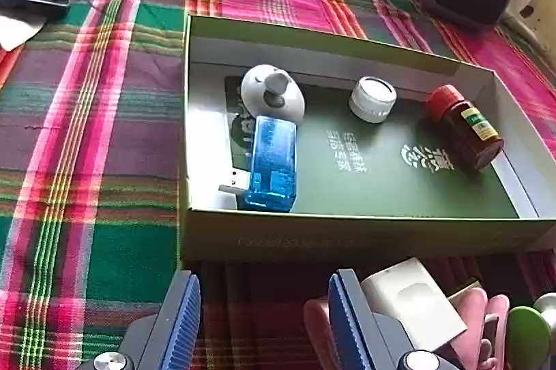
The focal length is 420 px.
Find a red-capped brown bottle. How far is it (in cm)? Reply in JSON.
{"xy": [463, 126], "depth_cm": 24.7}
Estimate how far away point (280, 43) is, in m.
0.259
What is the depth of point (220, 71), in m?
0.260
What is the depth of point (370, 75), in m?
0.282
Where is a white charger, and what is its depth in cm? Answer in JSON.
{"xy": [411, 303], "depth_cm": 14.9}
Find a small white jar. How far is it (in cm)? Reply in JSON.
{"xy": [372, 99], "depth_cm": 25.2}
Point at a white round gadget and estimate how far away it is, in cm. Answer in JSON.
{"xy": [273, 91], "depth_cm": 22.6}
